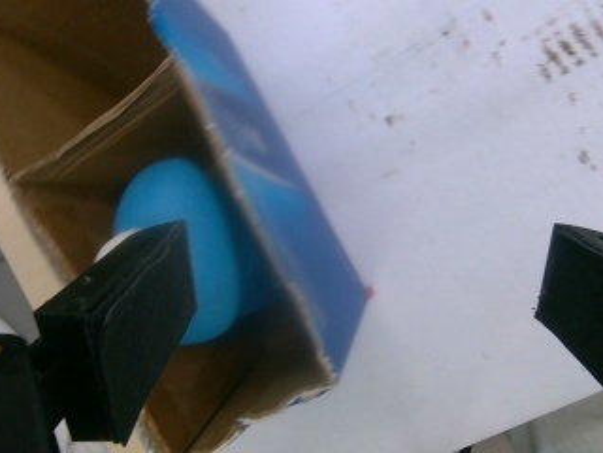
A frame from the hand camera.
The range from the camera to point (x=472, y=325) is 31 centimetres.
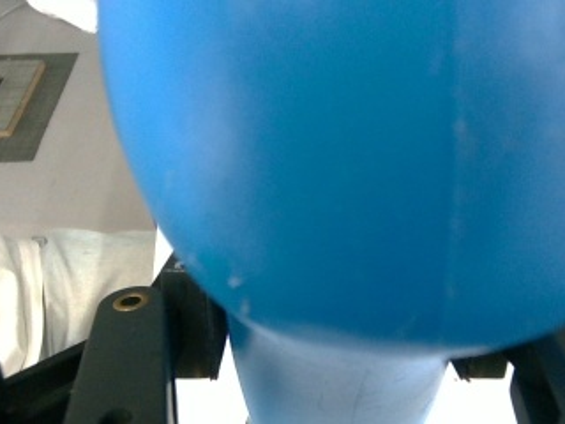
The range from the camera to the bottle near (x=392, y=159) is 4 centimetres.
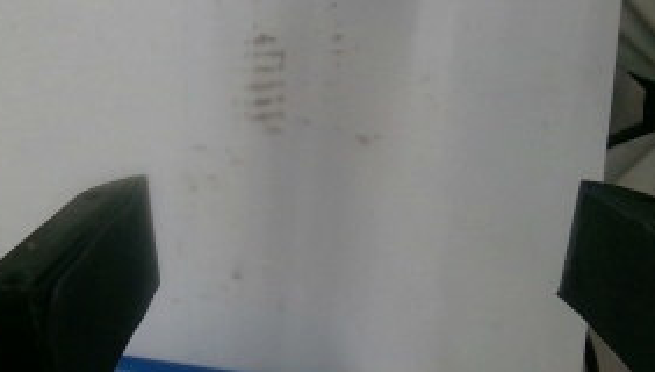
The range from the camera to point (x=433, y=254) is 37 centimetres.
